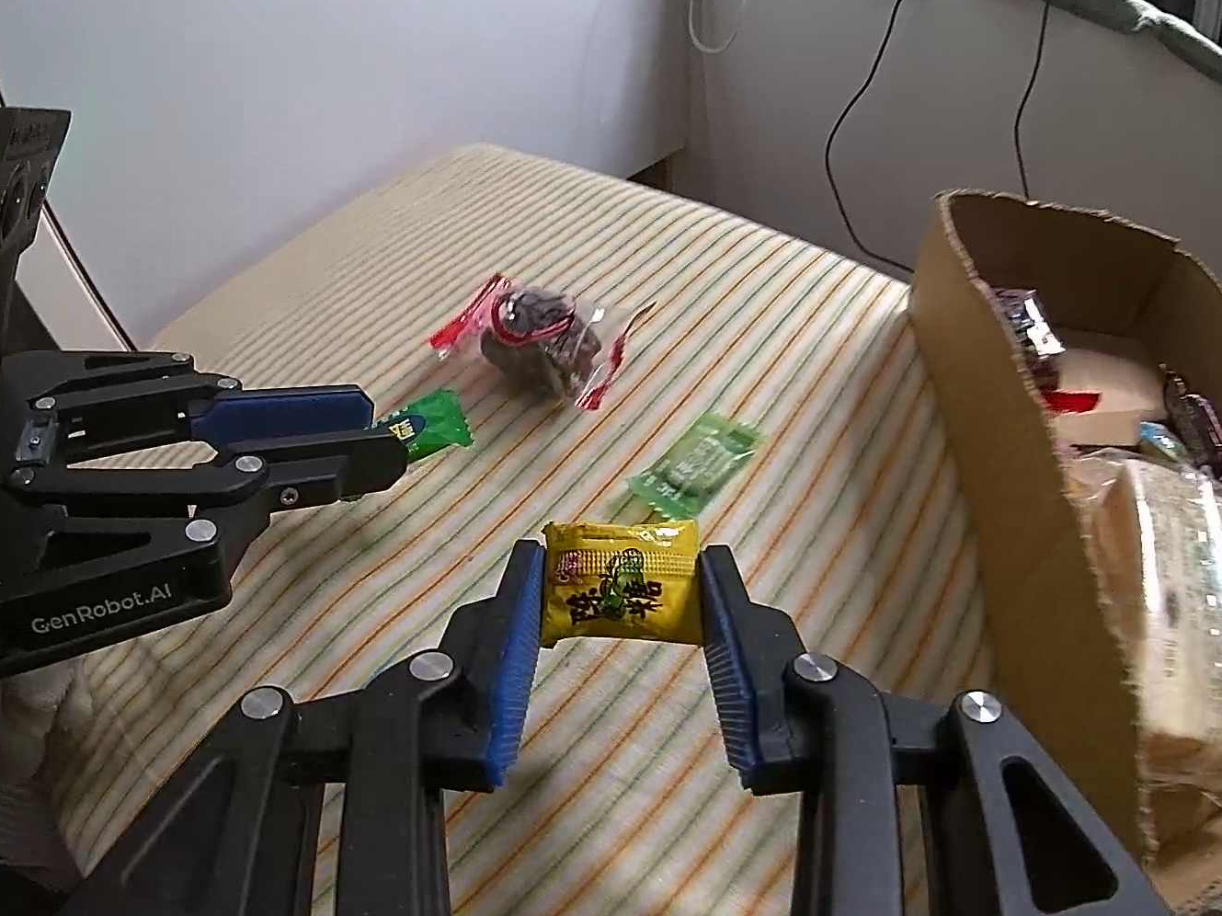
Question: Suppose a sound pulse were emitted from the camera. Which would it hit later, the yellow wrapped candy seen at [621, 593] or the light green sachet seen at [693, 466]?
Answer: the light green sachet

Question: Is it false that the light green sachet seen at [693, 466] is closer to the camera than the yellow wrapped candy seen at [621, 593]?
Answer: yes

